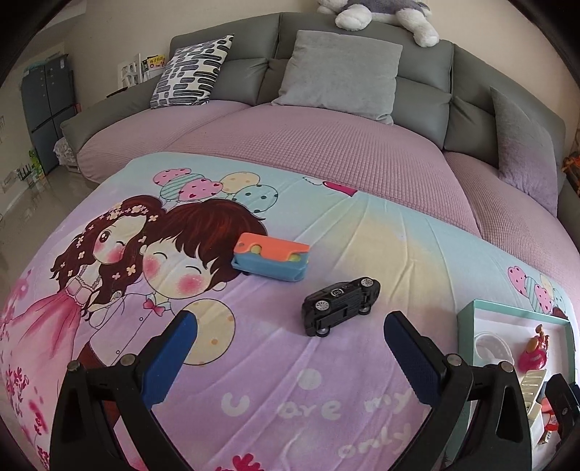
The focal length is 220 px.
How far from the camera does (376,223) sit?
259 mm

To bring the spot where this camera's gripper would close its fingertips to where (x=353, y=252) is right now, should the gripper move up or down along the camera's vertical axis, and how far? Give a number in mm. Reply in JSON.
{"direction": "up", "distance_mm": 32}

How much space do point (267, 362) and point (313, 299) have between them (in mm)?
63

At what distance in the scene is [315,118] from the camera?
20.56 inches

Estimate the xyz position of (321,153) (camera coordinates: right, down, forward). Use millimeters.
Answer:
(63, -186, 398)

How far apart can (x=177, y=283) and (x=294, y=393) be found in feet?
0.480

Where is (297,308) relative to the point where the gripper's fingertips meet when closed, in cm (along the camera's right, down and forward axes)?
(0.8, 1.6, 5.9)

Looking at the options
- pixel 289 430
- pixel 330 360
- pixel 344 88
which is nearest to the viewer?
pixel 289 430

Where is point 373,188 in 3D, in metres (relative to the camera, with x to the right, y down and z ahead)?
(0.140, -0.100, 0.340)

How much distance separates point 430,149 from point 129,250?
2.423ft

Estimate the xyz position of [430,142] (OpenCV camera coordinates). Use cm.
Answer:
(49.0, -37.3, 59.3)

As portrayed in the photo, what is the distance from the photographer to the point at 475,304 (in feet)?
0.510

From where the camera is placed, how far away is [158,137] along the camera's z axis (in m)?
0.530

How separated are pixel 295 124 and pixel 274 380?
1.763ft

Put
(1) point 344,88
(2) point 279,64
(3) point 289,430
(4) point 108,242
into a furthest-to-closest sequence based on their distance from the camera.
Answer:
(2) point 279,64, (1) point 344,88, (4) point 108,242, (3) point 289,430

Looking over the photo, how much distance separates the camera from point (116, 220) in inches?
9.56

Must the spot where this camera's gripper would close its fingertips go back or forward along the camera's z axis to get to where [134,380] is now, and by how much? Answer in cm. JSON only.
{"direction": "back", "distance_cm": 7.7}

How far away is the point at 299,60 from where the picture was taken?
22.04 inches

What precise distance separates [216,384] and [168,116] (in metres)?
0.886

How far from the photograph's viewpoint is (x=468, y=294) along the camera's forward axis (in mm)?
193

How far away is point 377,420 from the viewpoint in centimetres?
12.5

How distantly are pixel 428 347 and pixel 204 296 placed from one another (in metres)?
0.180

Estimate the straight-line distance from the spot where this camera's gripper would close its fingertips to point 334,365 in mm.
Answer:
73

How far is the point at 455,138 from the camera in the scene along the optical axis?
0.591m

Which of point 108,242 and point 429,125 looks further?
point 429,125

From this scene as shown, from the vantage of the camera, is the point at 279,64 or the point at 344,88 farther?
the point at 279,64

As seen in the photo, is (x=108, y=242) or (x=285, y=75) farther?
(x=285, y=75)
